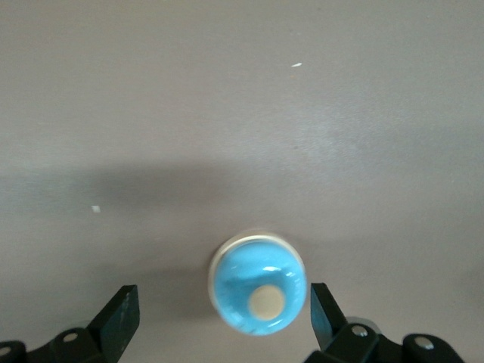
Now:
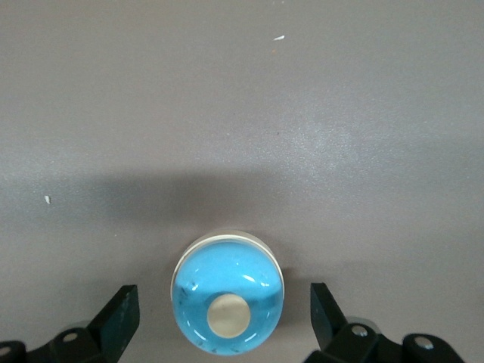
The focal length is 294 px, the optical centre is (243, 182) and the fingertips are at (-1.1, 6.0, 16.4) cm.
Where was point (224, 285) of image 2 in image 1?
[260, 279]
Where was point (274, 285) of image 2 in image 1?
[299, 275]
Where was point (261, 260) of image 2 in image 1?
[282, 254]
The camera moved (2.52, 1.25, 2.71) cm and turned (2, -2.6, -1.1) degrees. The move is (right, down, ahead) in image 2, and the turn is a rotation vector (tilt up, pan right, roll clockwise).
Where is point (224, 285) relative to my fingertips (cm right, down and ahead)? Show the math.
Match in image 1: (260, 279)
Lens distortion: small
With the camera's turn undone = (260, 279) rotated by (-2, 2.6, 1.1) degrees = (272, 291)
Parallax in x = 272 - 224 = 48 px
Pixels from centre = 272 - 243 = 29 px
Depth = (focal length · move right - pixels from centre · move ahead) / parallax = (294 · 2.52 - 29 · 2.71) / 48 = (740.88 - 78.59) / 48 = 662.29 / 48 = 13.8 cm
Right of the camera = (x - centre x) · depth / focal length = (224 - 243) · 13.8 / 294 = -0.9 cm
Down from the camera = (y - centre y) · depth / focal length = (285 - 182) · 13.8 / 294 = 4.8 cm
Offset = (right, down, depth) - fingertips = (-0.9, 4.8, 13.8) - (-1.1, 6.0, 16.4) = (0.2, -1.2, -2.6) cm
Between the fingers? maybe
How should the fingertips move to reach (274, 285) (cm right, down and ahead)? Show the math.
Match in image 1: (299, 275)
Lens distortion: small
With the camera's turn undone = (299, 275) rotated by (-2, 2.6, 1.1) degrees = (312, 289)
Parallax in x = 312 - 274 = 38 px
Pixels from centre = 312 - 243 = 69 px
Depth = (focal length · move right - pixels from centre · move ahead) / parallax = (294 · 2.52 - 69 · 2.71) / 38 = (740.88 - 186.99) / 38 = 553.89 / 38 = 14.6 cm
Right of the camera = (x - centre x) · depth / focal length = (274 - 243) · 14.6 / 294 = 1.5 cm
Down from the camera = (y - centre y) · depth / focal length = (285 - 182) · 14.6 / 294 = 5.1 cm
Offset = (right, down, depth) - fingertips = (1.5, 5.1, 14.6) - (-1.1, 6.0, 16.4) = (2.6, -0.9, -1.8) cm
Between the fingers? maybe
